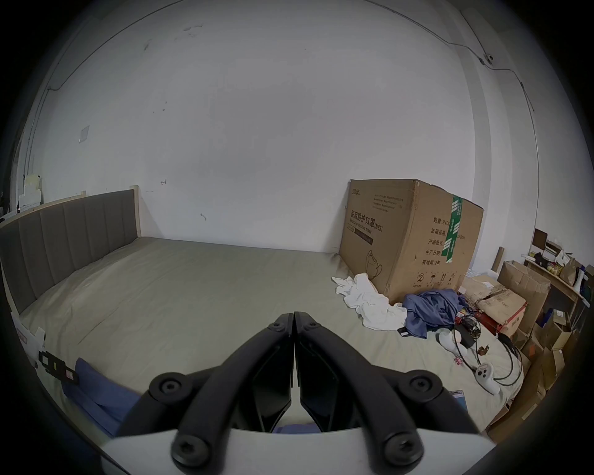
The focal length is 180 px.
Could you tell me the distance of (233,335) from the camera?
417mm

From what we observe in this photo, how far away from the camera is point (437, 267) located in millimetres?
572

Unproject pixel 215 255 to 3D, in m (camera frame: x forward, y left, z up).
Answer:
(0.896, 0.446, -0.097)

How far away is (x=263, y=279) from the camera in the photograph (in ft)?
2.41

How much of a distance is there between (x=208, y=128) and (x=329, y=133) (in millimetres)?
765

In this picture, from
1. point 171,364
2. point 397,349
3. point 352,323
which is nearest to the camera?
point 171,364

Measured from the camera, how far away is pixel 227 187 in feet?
3.31

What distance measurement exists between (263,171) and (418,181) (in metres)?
0.83

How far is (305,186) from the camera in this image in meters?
1.05

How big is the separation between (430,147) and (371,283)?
1195 mm

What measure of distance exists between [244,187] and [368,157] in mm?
813

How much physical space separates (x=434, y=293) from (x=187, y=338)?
849 millimetres

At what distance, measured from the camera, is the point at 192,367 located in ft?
0.93

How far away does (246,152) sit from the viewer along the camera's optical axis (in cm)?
95.7

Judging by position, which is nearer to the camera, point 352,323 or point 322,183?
point 352,323

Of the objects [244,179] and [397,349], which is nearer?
[397,349]

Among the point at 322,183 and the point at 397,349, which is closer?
the point at 397,349

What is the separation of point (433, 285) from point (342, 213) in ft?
2.31

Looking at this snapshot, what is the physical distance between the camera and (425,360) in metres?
0.34

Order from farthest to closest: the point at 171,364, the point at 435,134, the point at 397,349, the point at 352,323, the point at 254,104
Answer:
the point at 435,134 > the point at 254,104 > the point at 352,323 > the point at 397,349 > the point at 171,364

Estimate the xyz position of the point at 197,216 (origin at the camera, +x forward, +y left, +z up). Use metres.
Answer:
(1.042, 0.658, 0.141)

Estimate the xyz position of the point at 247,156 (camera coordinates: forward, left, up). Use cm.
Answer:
(96.5, 30.2, 49.2)

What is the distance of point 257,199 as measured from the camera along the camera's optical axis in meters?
1.05
